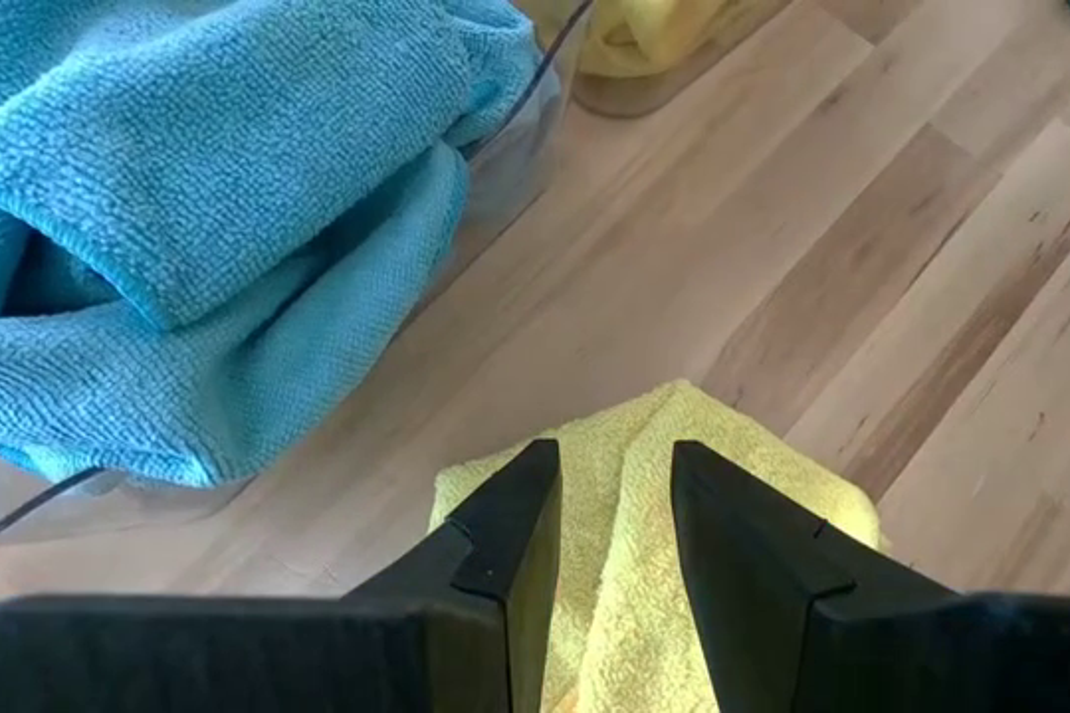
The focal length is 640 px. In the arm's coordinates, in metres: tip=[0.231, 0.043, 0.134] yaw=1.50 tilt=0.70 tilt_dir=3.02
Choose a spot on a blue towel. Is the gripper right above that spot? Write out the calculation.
Blue towel: at (197, 171)
Spot straight below the gripper: (579, 536)
Offset right in the picture ≈ -0.093 m
Offset up in the picture ≈ 0.070 m
Picture right, in the arm's axes = (cos(yaw), sin(yaw)) = (cos(1.50), sin(1.50)) = (0.071, 0.997)
Picture up, in the arm's axes = (-sin(yaw), cos(yaw)) = (-0.997, 0.071)
Move = offset right × picture right + offset up × picture up = -0.093 × (0.071, 0.997) + 0.070 × (-0.997, 0.071) = (-0.076, -0.088) m
Target = tip + move = (0.231, 0.043) + (-0.076, -0.088) = (0.155, -0.045) m
Length of the move = √((-0.076)² + (-0.088)²) = 0.116 m
Lined up (within 0.02 m)? 0.116 ≥ 0.02, so no
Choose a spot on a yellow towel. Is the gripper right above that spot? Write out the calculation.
Yellow towel: at (625, 654)
Spot straight below the gripper: (579, 536)
Offset right in the picture ≈ 0.015 m
Offset up in the picture ≈ -0.038 m
Picture right, in the arm's axes = (cos(yaw), sin(yaw)) = (cos(1.50), sin(1.50)) = (0.071, 0.997)
Picture up, in the arm's axes = (-sin(yaw), cos(yaw)) = (-0.997, 0.071)
Move = offset right × picture right + offset up × picture up = 0.015 × (0.071, 0.997) + (-0.038) × (-0.997, 0.071) = (0.039, 0.012) m
Target = tip + move = (0.231, 0.043) + (0.039, 0.012) = (0.270, 0.055) m
Length of the move = √(0.039² + 0.012²) = 0.041 m
Lined up (within 0.02 m)? 0.041 ≥ 0.02, so no
